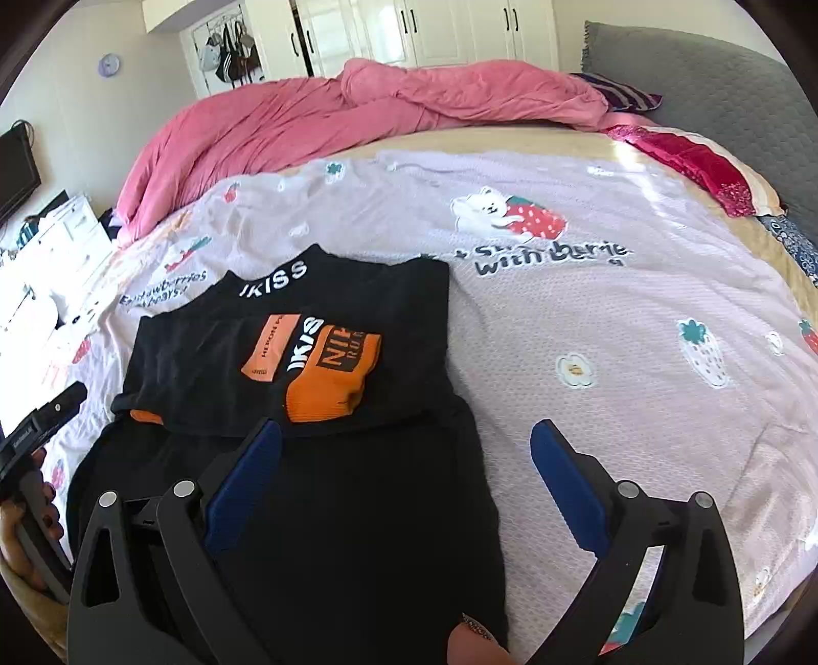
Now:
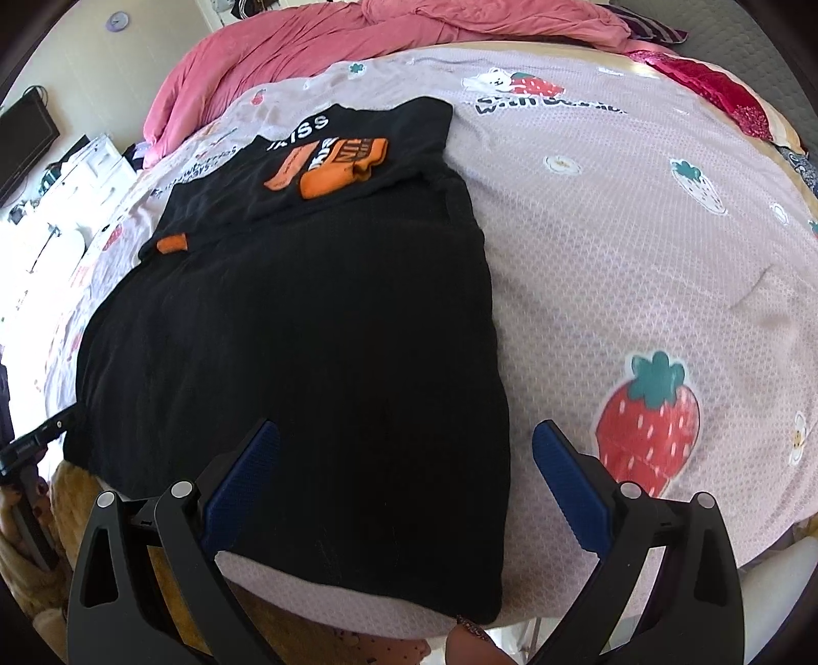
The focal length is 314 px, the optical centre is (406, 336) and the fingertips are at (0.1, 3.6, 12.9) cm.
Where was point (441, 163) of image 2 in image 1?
[447, 387]
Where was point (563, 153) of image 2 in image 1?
[574, 345]
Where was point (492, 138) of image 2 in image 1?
[496, 322]
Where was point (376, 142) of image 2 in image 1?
[368, 340]
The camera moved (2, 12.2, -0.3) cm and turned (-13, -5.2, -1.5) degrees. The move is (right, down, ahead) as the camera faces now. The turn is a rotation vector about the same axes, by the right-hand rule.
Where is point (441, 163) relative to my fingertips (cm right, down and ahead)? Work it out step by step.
Same point in image 1: (447, 387)
Lens distortion: too large to triangulate
Estimated depth ≈ 21.5 cm
Right of the camera ≈ 2.7 cm
Down from the camera ≈ -13.3 cm
From the fingertips = (right, down, depth) - fingertips = (2.7, -13.3, 21.5) - (0.1, 3.6, 12.9) = (2.6, -16.9, 8.6) cm
Between the fingers? no
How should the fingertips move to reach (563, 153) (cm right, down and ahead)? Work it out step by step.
Same point in image 1: (574, 345)
Lens distortion: too large to triangulate
Estimated depth ≈ 21.4 cm
Right of the camera ≈ 13.7 cm
Down from the camera ≈ -15.9 cm
From the fingertips = (right, down, depth) - fingertips = (13.7, -15.9, 21.4) - (0.1, 3.6, 12.9) = (13.6, -19.5, 8.5) cm
Between the fingers? no
